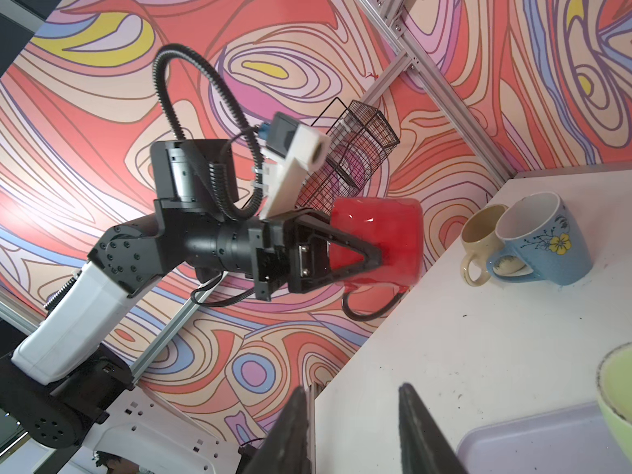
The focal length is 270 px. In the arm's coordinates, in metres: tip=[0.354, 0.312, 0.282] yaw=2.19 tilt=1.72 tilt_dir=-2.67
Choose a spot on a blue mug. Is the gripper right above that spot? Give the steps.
Blue mug: pixel (538, 231)
Where the gripper would land: below the picture
Error right in the picture ≈ 0.170 m
Error up in the picture ≈ 0.236 m
Picture right, in the arm's axes = (cos(yaw), sin(yaw)) = (cos(2.19), sin(2.19)) = (-0.580, 0.814)
Picture up, in the arm's axes = (-sin(yaw), cos(yaw)) = (-0.814, -0.580)
Move = error right × picture right + error up × picture up = 0.170 × (-0.580, 0.814) + 0.236 × (-0.814, -0.580) = (-0.291, 0.002) m
Target = tip + move = (0.354, 0.312) + (-0.291, 0.002) = (0.063, 0.314) m
Distance to move = √((-0.291)² + 0.002²) = 0.291 m
Lined up (within 0.02 m)? 0.291 ≥ 0.02, so no
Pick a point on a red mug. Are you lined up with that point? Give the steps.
Red mug: pixel (383, 221)
Where the gripper would land: below the picture
Error right in the picture ≈ 0.045 m
Error up in the picture ≈ 0.162 m
Picture right, in the arm's axes = (cos(yaw), sin(yaw)) = (cos(2.19), sin(2.19)) = (-0.580, 0.814)
Picture up, in the arm's axes = (-sin(yaw), cos(yaw)) = (-0.814, -0.580)
Move = error right × picture right + error up × picture up = 0.045 × (-0.580, 0.814) + 0.162 × (-0.814, -0.580) = (-0.158, -0.057) m
Target = tip + move = (0.354, 0.312) + (-0.158, -0.057) = (0.196, 0.255) m
Distance to move = √((-0.158)² + (-0.057)²) = 0.168 m
Lined up (within 0.02 m)? 0.168 ≥ 0.02, so no
